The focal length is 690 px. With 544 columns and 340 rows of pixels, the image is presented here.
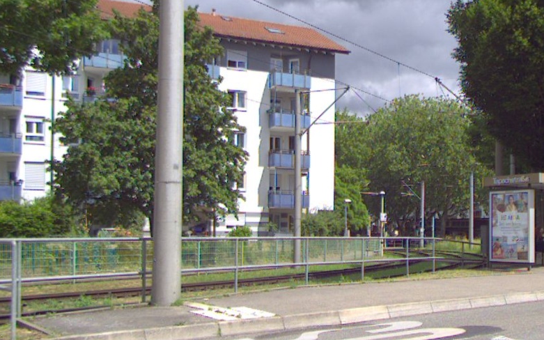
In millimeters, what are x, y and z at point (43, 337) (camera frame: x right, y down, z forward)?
(-2409, 1713, 7376)

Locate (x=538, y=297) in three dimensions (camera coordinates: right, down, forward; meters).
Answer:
(4.78, 2.19, 11.84)

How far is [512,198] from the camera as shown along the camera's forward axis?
17.9 meters

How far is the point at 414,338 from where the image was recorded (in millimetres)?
7865

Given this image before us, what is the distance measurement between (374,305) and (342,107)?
185ft

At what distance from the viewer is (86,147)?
81.6 feet

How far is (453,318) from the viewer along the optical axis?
935cm

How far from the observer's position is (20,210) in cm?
3039

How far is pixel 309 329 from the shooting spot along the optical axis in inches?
339

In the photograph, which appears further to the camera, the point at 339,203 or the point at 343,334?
the point at 339,203

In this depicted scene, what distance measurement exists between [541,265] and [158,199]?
453 inches

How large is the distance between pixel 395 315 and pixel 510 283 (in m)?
4.07

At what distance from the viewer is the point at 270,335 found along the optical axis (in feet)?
26.8

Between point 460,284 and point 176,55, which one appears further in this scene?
point 460,284

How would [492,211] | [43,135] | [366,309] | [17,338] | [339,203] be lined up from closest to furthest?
[17,338] → [366,309] → [492,211] → [43,135] → [339,203]

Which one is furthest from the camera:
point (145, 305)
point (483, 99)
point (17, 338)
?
point (483, 99)

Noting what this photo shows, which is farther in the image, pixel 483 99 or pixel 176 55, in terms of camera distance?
pixel 483 99

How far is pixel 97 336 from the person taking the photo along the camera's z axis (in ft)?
25.1

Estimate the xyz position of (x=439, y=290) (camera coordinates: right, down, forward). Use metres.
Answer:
(2.88, 1.99, 11.47)

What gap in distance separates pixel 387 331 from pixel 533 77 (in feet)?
52.7

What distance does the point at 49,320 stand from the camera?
319 inches

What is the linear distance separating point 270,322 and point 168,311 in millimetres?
1342

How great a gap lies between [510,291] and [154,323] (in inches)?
281
